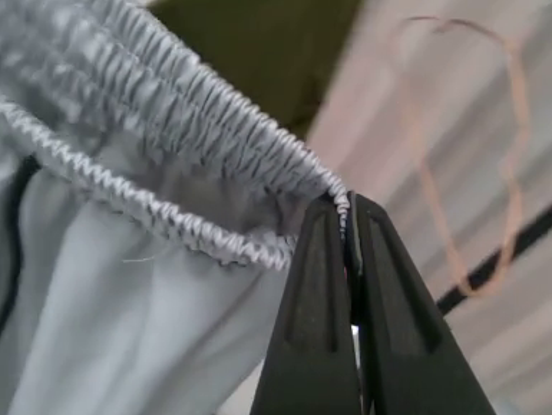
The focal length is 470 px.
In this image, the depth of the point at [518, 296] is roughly 123.0 cm.
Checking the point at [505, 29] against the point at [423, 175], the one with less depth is the point at [505, 29].
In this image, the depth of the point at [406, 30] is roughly 111.4 cm.
